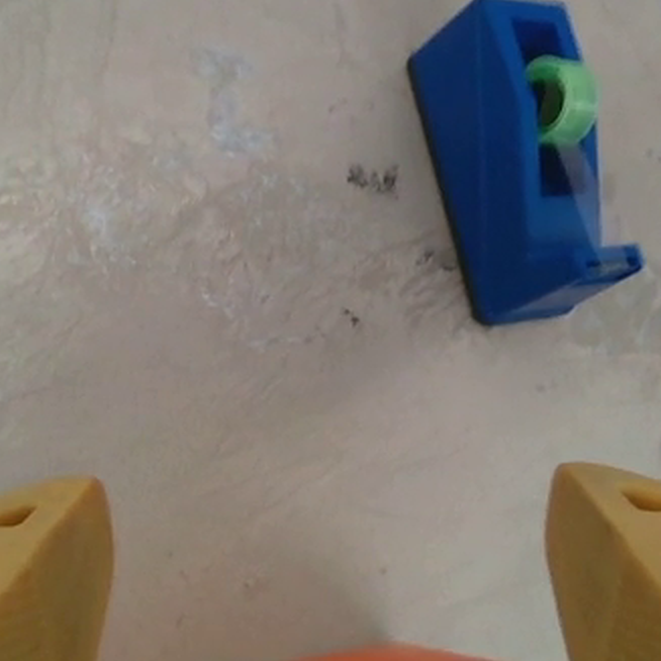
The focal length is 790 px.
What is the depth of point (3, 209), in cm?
30.5
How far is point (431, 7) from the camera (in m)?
0.458
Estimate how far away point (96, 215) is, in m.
0.321
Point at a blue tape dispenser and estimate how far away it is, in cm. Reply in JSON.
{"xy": [522, 154], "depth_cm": 36.1}
